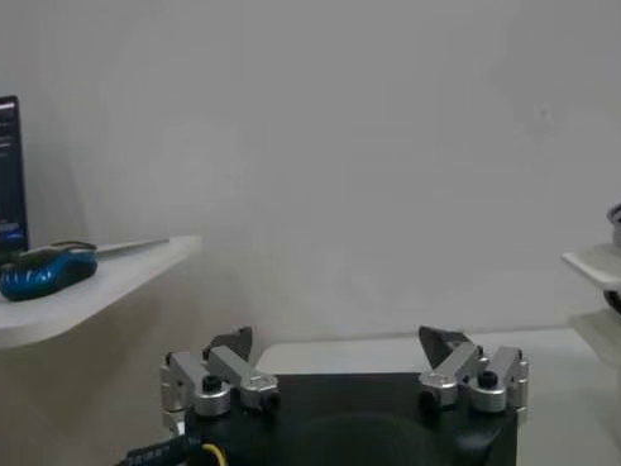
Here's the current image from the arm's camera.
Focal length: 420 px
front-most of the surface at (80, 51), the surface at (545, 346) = the surface at (545, 346)
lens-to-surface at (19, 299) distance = 36.5 cm
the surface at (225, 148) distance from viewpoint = 67.5 cm
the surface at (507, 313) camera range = 64.5 cm
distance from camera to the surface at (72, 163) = 72.6 cm
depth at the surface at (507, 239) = 62.5 cm
